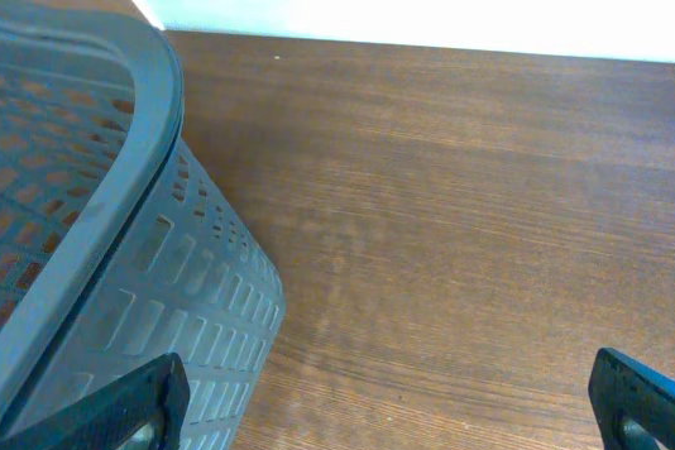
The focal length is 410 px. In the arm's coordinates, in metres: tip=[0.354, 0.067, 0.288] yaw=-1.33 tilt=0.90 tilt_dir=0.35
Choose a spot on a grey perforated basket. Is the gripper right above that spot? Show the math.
Grey perforated basket: pixel (130, 278)
Where the gripper would land: (434, 409)
Error right in the image ≈ -0.118 m
Error up in the image ≈ 0.043 m
Image right, in the arm's axes = (cos(yaw), sin(yaw)) = (cos(-1.33), sin(-1.33)) = (0.238, -0.971)
Image up, in the arm's axes = (-sin(yaw), cos(yaw)) = (0.971, 0.238)
Move = error right × image right + error up × image up = -0.118 × (0.238, -0.971) + 0.043 × (0.971, 0.238) = (0.014, 0.125) m
Goal = tip + move = (0.354, 0.067) + (0.014, 0.125) = (0.368, 0.192) m
Length of the move = √(0.014² + 0.125²) = 0.126 m
Lined up (within 0.02 m)? 0.126 ≥ 0.02, so no
